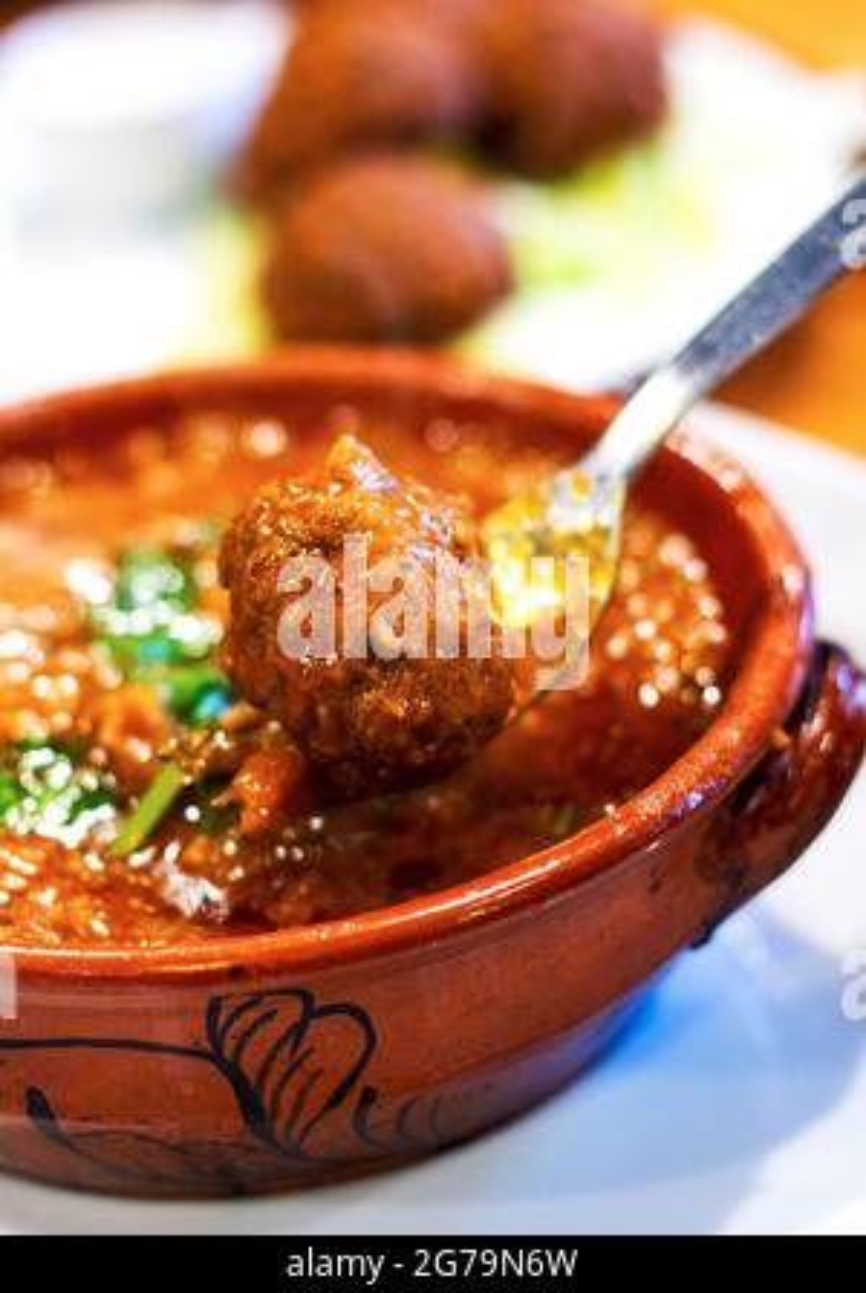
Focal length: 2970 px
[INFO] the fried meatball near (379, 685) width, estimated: 34 millimeters
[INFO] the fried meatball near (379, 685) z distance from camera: 367 millimeters
